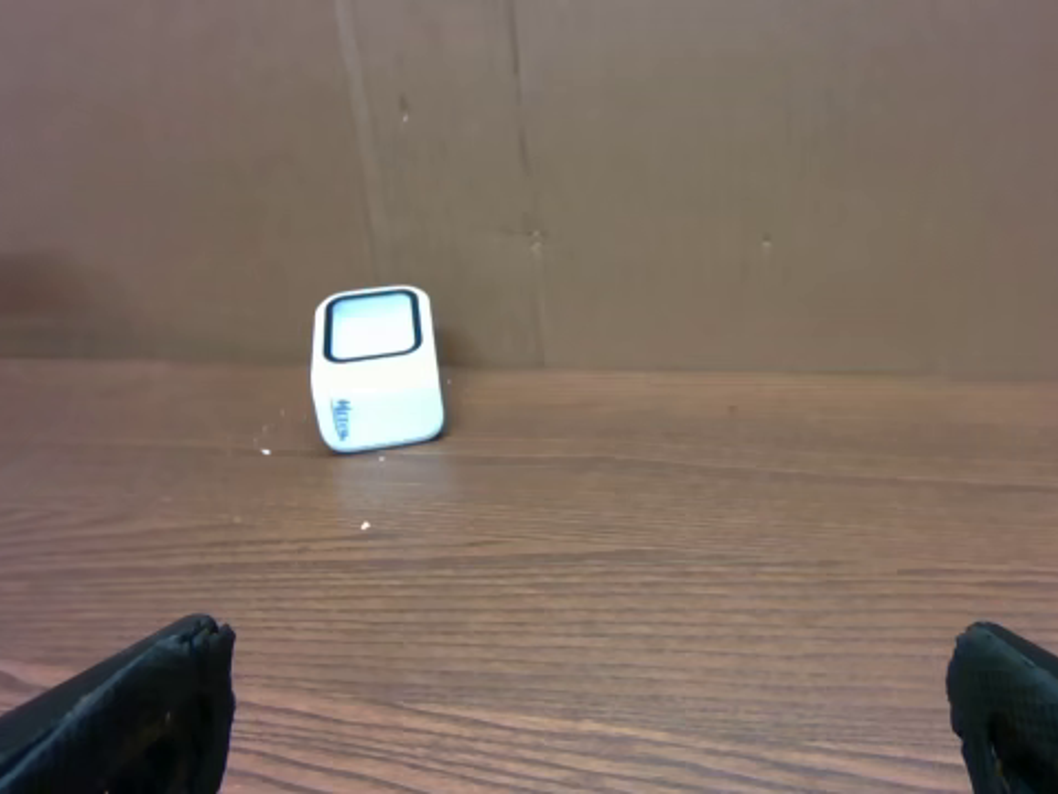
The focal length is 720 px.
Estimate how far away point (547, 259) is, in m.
0.614
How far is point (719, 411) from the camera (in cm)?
56.1
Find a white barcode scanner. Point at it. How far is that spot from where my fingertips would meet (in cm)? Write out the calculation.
Where the fingertips would meet: at (607, 657), depth ~ 9.5 cm
White barcode scanner: at (378, 387), depth ~ 50.9 cm
Forward = object depth - fingertip depth = 50.9 - 9.5 = 41.4 cm
Right of the fingertips ~ -16.4 cm
Down from the fingertips ~ -4.0 cm
Distance = sqrt(forward**2 + right**2 + down**2) = sqrt(41.4**2 + (-16.4)**2 + (-4.0)**2) = 44.7 cm
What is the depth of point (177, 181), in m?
0.644
